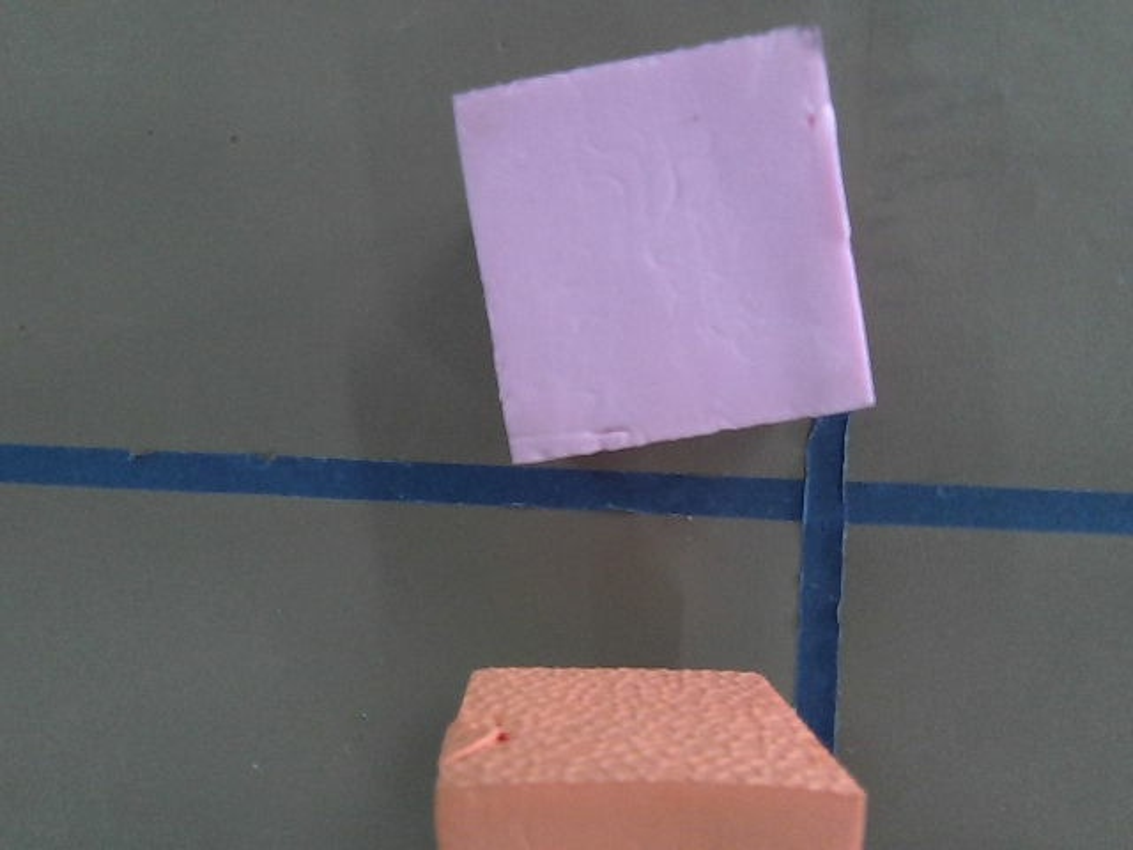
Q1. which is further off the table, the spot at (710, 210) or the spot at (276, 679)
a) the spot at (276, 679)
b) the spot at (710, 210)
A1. b

